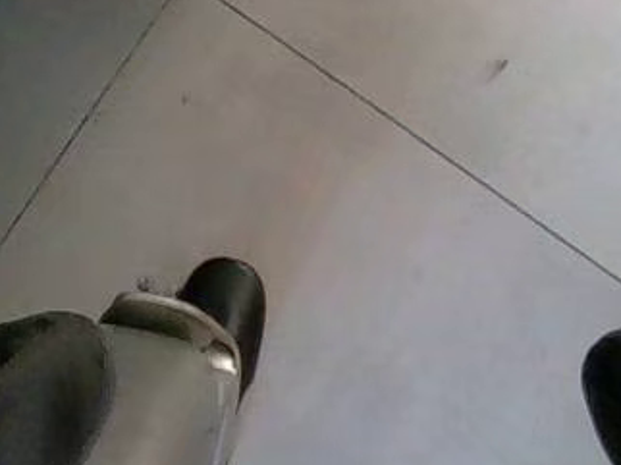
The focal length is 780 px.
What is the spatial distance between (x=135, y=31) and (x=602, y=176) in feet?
1.247

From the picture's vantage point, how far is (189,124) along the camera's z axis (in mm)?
617

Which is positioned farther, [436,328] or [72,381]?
[436,328]

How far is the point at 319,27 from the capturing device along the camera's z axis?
2.014 ft

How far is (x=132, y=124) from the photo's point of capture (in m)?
0.618

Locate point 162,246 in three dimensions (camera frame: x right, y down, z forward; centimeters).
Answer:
(-11.7, 1.1, 61.8)

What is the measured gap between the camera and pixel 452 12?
61.2cm

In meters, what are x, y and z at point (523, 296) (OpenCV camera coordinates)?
(0.166, 0.050, 0.613)

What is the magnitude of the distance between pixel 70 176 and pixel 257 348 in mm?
202

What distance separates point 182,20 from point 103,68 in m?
0.073

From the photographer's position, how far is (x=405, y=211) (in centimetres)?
61.4

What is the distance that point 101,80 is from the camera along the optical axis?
0.619 metres

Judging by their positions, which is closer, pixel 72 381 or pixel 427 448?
pixel 72 381

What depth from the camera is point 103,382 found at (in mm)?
105

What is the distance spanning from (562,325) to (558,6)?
9.63 inches

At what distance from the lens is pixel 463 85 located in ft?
2.007

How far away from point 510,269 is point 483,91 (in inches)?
5.46

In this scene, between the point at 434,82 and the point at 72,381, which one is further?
the point at 434,82

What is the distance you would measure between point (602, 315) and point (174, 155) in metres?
0.357

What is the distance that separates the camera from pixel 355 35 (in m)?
0.613

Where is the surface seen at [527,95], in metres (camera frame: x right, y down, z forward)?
(0.166, -0.105, 0.612)
